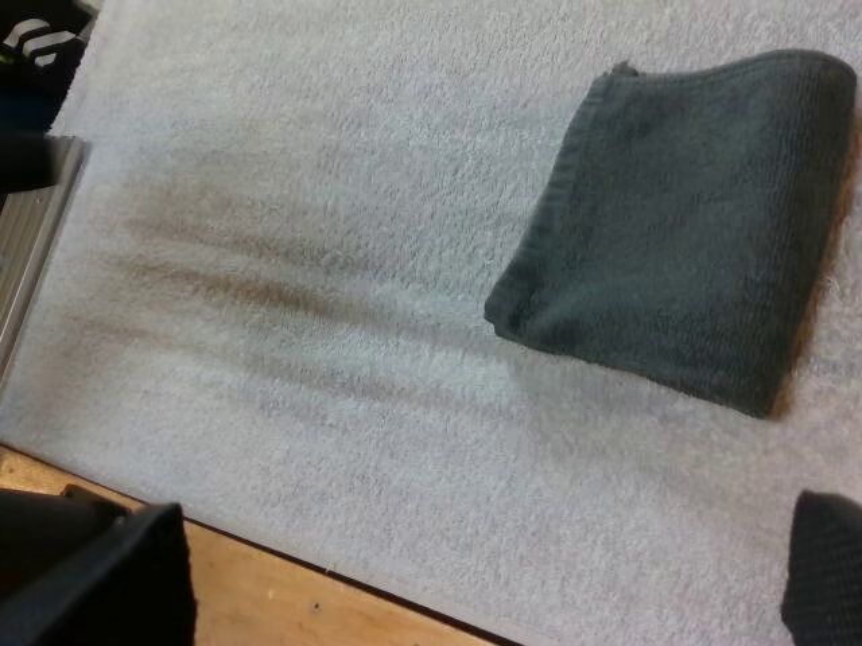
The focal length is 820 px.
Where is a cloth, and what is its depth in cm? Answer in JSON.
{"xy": [666, 265], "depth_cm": 36.0}
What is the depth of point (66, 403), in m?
0.597
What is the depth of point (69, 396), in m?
0.598
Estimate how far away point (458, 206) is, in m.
0.444
